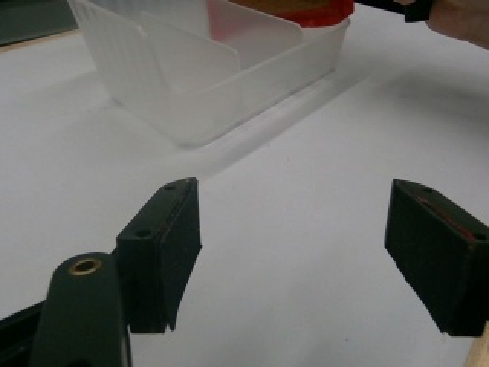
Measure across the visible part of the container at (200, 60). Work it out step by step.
Actual span ~ 21.7 cm
Edges: (100, 72), (327, 72)
Apparent span = 327 - 100 = 227 px
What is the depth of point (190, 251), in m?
0.091
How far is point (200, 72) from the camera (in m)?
0.278
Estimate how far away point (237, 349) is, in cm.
15.4
